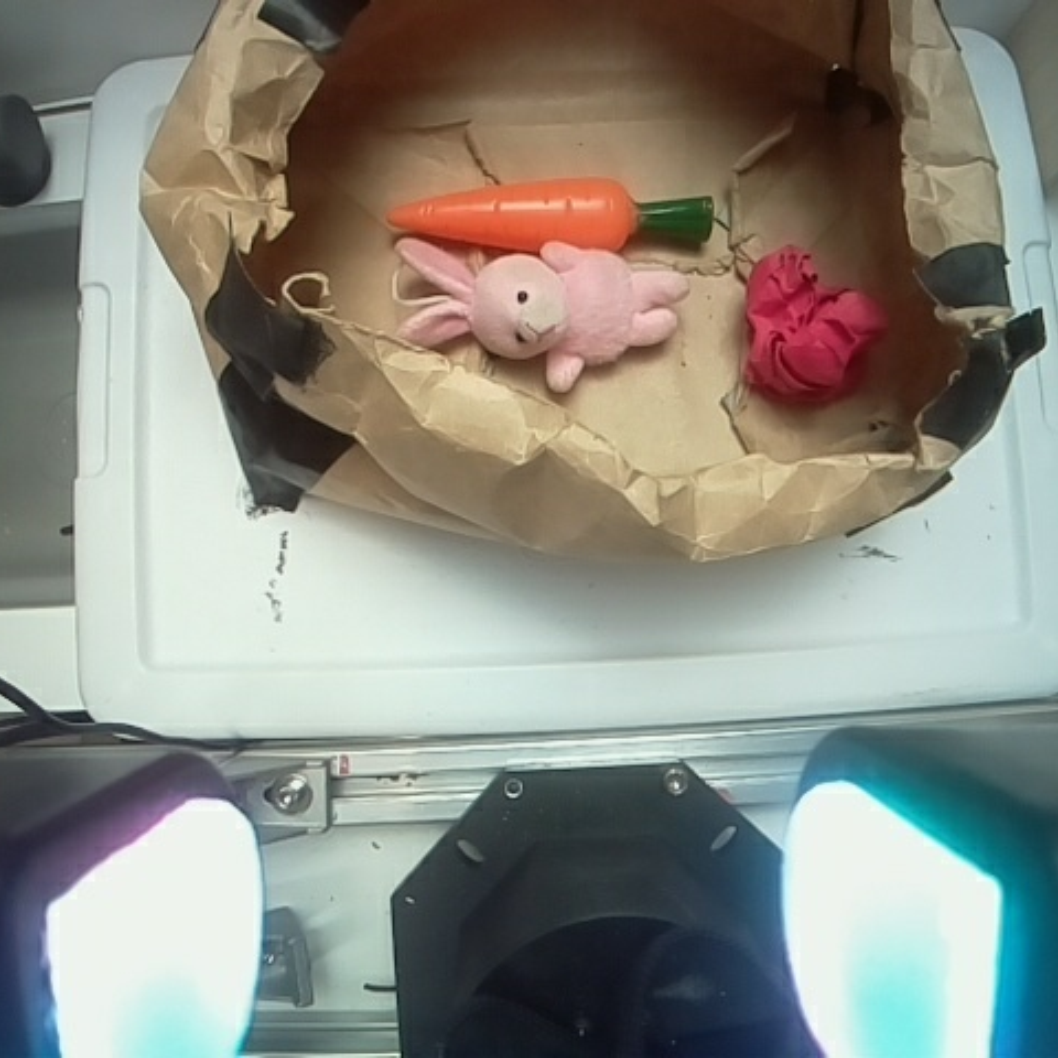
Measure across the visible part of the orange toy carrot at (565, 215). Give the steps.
Actual size ≈ 13.7 cm
Opposite edges: (388, 220), (712, 211)
Apparent size = √((712 − 388)² + (220 − 211)²) = 324 px
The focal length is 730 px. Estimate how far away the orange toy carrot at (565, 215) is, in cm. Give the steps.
Distance from the camera = focal length × actual size / apparent size = 730 × 13.7 / 324 = 30.9 cm
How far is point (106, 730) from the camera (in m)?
0.32
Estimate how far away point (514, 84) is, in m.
0.32
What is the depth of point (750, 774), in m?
0.30
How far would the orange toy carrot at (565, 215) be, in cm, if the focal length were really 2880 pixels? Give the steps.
Distance from the camera = focal length × actual size / apparent size = 2880 × 13.7 / 324 = 121.8 cm
